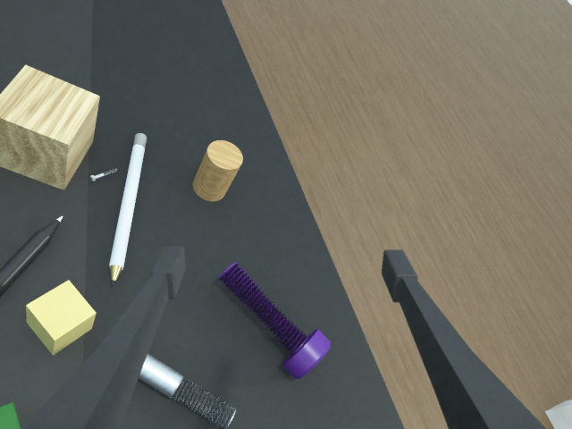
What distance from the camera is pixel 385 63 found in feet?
7.727

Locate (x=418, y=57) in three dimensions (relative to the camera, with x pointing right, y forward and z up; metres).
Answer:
(0.703, 2.528, 0.831)

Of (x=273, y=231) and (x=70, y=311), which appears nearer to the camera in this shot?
(x=70, y=311)

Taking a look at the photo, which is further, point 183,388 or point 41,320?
point 183,388

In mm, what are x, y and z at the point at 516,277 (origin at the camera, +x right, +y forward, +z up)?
(900, 1866, -246)

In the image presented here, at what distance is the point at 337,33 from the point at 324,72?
35.3 cm

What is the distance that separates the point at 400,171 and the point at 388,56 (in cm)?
77.6

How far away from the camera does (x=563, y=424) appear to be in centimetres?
150.0

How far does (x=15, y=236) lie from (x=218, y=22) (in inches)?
14.06

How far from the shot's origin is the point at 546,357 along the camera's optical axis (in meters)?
1.694

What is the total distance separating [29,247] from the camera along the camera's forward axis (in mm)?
326

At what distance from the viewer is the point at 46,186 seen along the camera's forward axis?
0.368 meters

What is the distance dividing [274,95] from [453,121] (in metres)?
0.967

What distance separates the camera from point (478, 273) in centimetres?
178.7

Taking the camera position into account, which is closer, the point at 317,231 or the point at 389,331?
the point at 317,231

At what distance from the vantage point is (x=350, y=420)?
366 millimetres

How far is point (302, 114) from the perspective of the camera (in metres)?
1.871
